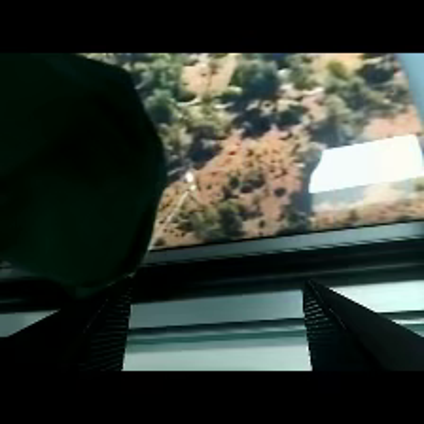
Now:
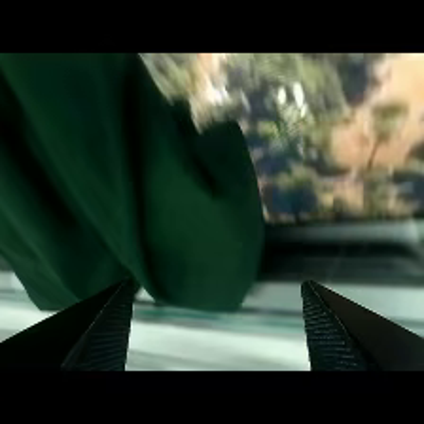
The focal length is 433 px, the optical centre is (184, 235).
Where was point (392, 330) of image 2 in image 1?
on the gripper
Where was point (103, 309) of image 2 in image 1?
on the gripper
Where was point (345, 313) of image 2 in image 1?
on the gripper
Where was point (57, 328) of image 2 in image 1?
on the gripper
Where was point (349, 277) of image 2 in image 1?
[281, 279]
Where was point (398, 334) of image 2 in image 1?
on the gripper
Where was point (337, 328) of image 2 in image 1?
on the gripper
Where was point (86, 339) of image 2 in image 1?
on the gripper
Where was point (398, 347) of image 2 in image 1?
on the gripper
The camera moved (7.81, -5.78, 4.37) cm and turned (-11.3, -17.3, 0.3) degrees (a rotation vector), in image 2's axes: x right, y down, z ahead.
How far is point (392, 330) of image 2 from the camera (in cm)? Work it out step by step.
In image 1: it moves with the camera, so can't triangulate
Estimated depth ≈ 12.4 cm
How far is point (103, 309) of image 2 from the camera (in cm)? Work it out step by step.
In image 1: it moves with the camera, so can't triangulate
Estimated depth ≈ 14.7 cm
